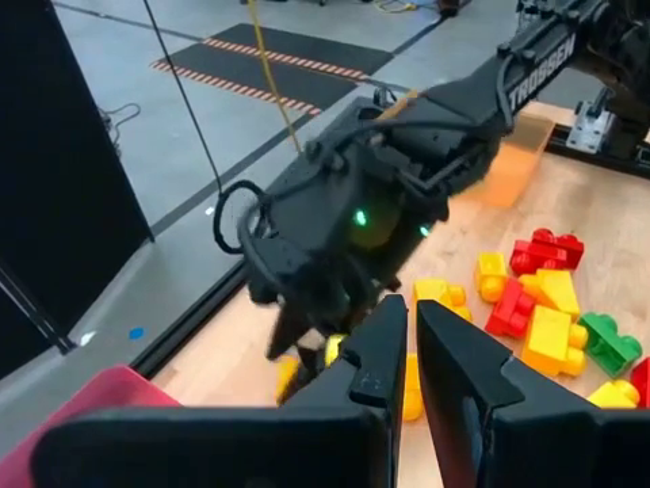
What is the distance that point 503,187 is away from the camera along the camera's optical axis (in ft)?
2.006

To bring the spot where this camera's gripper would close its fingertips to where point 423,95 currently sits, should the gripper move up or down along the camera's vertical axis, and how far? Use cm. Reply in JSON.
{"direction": "up", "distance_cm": 13.3}

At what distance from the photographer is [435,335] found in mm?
83

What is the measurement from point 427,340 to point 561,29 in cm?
36.7

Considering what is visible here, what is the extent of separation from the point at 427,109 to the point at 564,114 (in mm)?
640

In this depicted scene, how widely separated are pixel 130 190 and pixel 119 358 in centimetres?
63.0

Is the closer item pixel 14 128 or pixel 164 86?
pixel 14 128

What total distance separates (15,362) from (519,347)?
1.560 meters

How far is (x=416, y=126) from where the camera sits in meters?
0.305

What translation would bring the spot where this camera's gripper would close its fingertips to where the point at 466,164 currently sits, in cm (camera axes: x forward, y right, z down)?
(19.4, 7.9, -7.6)

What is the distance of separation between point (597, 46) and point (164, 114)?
271.5cm

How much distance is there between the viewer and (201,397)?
45.4cm

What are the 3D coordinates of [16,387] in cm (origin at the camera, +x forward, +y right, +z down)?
(145.2, -95.8, 44.8)

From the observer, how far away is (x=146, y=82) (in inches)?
121.09

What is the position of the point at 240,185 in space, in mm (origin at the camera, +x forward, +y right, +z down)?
(1629, -302, -213)

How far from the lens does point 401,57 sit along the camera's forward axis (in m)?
3.165

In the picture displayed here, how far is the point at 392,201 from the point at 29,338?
5.058 feet

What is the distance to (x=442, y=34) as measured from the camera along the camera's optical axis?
3.461m

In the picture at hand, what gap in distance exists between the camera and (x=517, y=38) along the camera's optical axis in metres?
0.343

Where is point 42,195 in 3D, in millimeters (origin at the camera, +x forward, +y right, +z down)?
(1392, -841, -144)

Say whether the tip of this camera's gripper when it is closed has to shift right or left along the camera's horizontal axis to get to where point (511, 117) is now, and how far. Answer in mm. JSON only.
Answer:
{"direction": "right", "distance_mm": 114}

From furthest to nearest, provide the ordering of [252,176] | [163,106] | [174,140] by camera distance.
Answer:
[163,106]
[174,140]
[252,176]

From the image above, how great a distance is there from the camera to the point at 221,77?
3.061m

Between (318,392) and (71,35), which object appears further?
(71,35)

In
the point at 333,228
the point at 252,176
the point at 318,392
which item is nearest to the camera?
the point at 318,392

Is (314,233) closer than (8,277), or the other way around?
(314,233)

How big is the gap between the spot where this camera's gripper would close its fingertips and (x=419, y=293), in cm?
39.4
